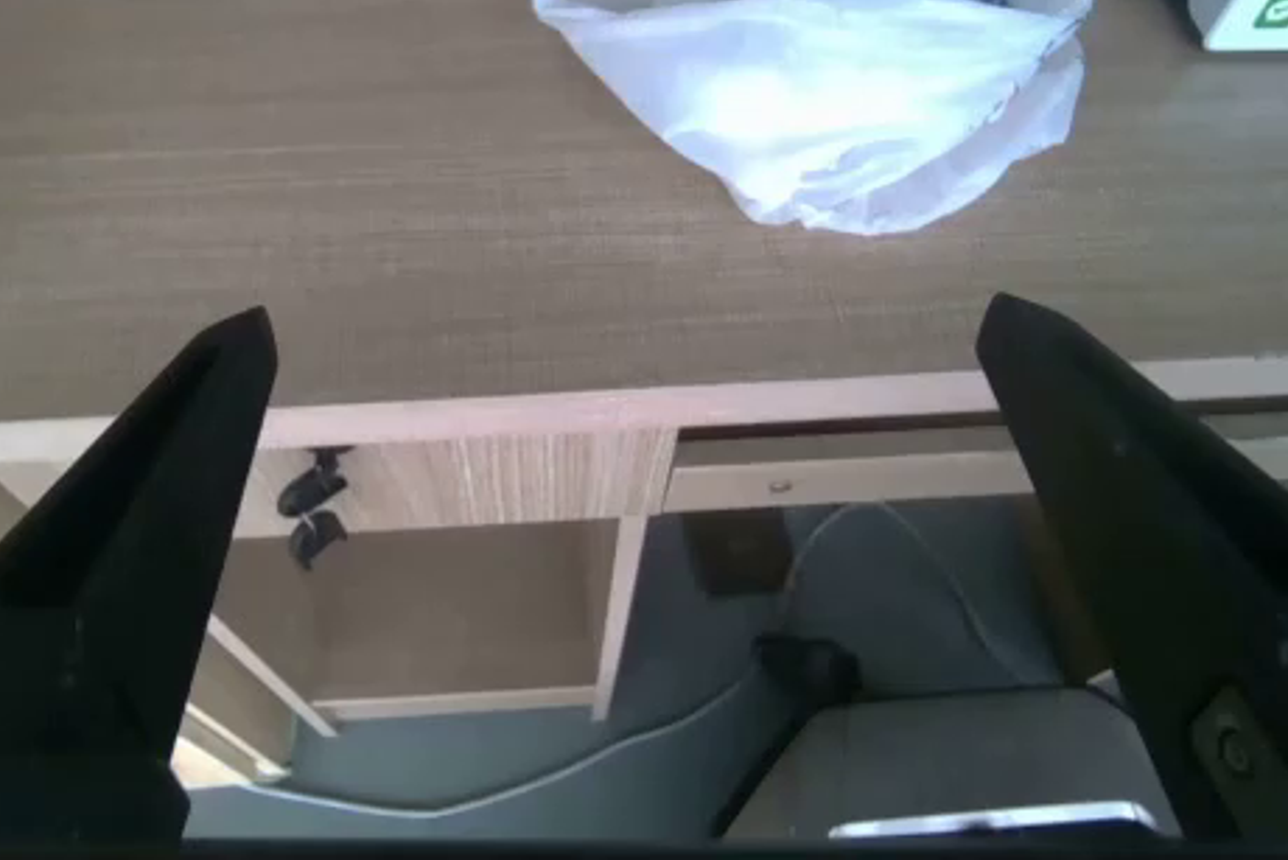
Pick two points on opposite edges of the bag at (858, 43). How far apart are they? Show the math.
Physical span ~ 18.4 cm
Edge pixels: (569, 43), (1073, 43)
Apparent span = 1073 - 569 = 504 px
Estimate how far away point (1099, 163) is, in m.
0.383
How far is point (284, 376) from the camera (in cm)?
32.3
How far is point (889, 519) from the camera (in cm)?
101.0
